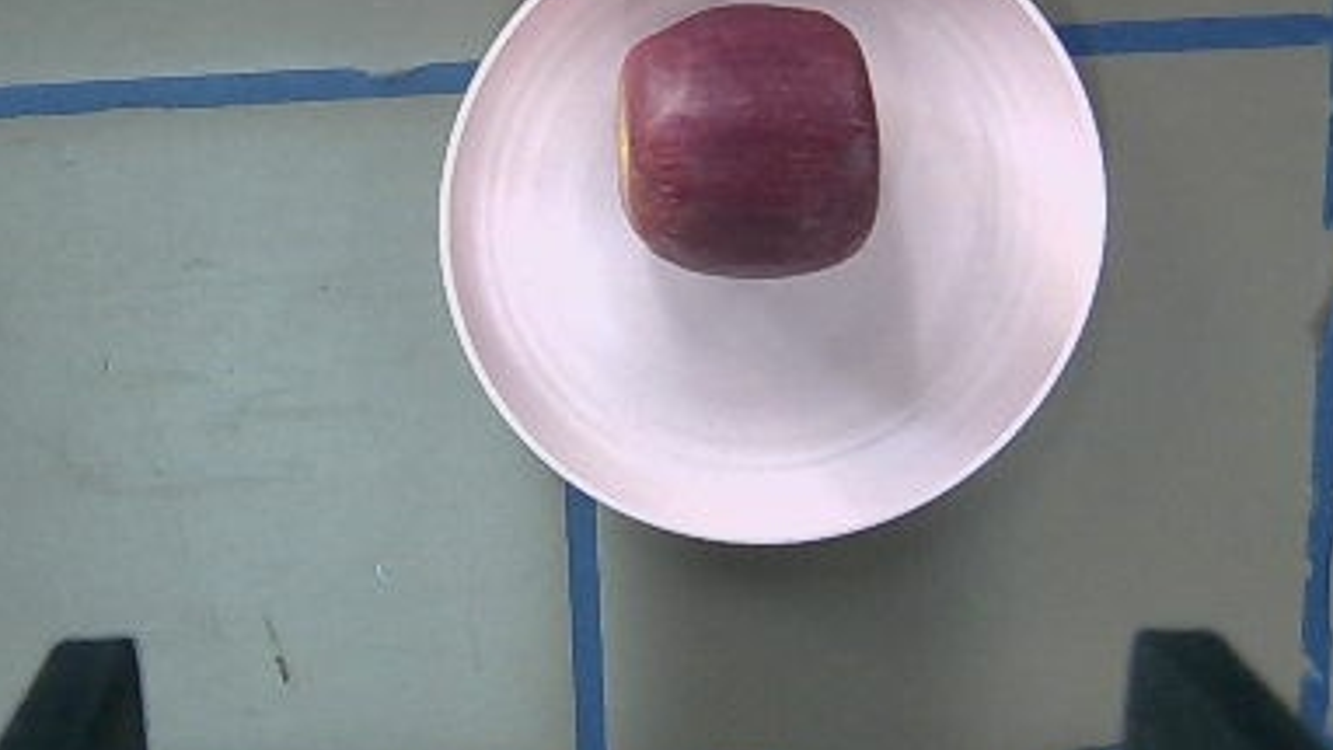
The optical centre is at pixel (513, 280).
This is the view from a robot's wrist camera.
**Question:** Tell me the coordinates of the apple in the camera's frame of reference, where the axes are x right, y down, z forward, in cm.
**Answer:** (6.0, -4.6, 42.6)

